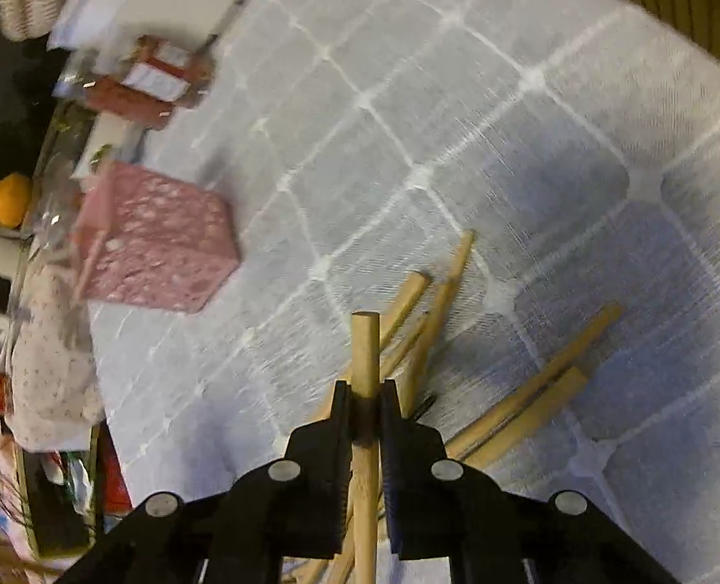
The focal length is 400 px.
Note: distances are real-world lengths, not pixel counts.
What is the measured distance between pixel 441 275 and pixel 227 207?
18.8cm

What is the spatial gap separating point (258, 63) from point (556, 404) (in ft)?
1.090

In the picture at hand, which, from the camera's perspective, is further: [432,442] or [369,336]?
[369,336]

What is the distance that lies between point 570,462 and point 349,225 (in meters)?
0.152

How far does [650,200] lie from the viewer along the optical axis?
113mm

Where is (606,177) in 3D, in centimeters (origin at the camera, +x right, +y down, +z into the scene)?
(9.3, -4.4, 12.5)

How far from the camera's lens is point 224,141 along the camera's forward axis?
1.001 ft

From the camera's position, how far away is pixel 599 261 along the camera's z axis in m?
0.124

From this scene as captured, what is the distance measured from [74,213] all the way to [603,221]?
0.675m

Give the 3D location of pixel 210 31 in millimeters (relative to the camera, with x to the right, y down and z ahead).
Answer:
(-164, -286, 343)

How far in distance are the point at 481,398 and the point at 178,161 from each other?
0.361 meters

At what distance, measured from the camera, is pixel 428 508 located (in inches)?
2.61

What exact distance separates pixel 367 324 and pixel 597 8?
183 mm

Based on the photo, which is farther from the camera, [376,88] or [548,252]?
[376,88]

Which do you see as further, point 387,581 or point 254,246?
point 254,246

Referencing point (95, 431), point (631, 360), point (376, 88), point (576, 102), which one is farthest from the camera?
point (95, 431)

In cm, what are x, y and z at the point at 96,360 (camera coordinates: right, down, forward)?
(-36.2, 9.2, 45.2)

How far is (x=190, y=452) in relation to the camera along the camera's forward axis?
278mm

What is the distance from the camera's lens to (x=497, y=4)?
0.528ft

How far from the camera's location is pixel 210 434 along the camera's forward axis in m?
0.261

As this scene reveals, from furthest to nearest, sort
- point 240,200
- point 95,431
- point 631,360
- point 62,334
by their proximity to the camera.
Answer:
point 95,431, point 62,334, point 240,200, point 631,360

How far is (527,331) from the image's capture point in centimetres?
13.9

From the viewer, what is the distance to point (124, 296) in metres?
0.238
